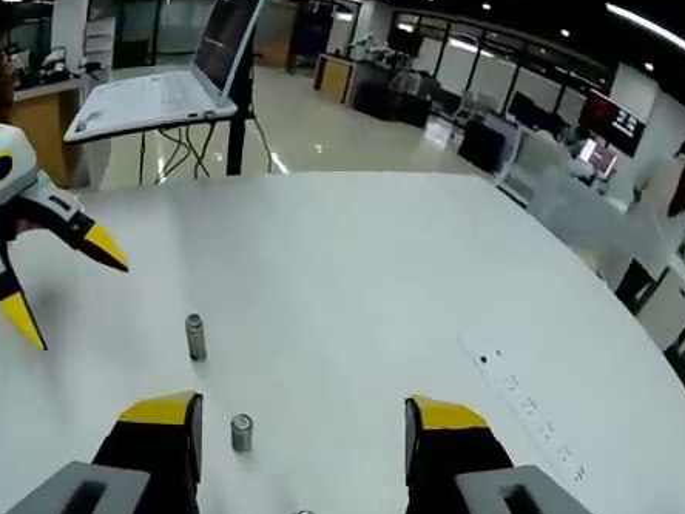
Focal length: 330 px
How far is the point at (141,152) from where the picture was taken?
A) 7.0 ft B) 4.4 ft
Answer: A)
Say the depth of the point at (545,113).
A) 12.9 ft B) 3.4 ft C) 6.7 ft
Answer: A)
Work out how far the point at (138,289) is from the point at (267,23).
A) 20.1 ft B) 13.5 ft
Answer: A)
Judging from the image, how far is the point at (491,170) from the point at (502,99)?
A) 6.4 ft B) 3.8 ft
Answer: A)
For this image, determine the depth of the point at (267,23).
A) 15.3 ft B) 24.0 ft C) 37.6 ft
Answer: A)
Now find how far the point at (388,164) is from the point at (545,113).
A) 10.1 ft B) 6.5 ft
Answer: A)
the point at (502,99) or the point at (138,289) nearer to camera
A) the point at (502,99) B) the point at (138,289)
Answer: B)
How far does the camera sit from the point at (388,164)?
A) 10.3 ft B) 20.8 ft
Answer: A)
